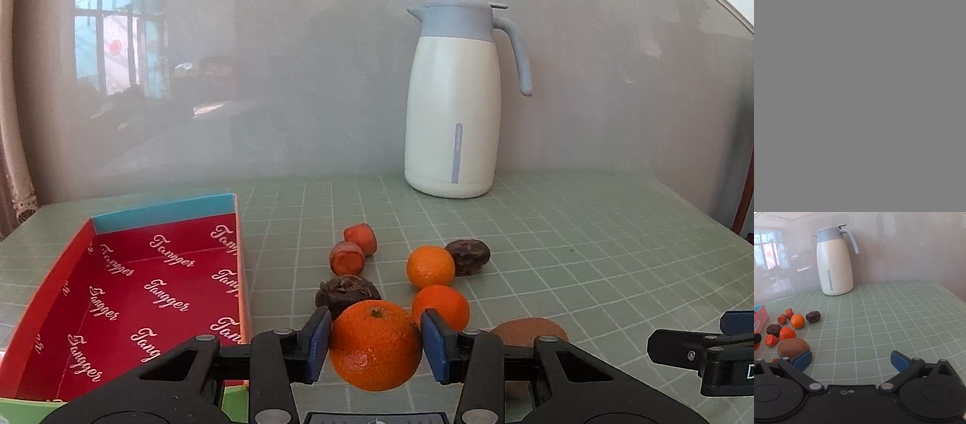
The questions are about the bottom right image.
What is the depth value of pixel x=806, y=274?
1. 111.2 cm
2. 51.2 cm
2
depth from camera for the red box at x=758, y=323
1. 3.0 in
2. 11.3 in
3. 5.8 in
2
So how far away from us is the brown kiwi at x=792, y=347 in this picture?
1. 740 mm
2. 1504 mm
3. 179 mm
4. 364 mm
3
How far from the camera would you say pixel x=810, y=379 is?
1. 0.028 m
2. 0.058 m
2
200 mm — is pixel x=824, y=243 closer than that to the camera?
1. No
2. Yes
1
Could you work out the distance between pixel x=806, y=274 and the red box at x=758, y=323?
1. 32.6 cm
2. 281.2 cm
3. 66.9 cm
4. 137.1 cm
1
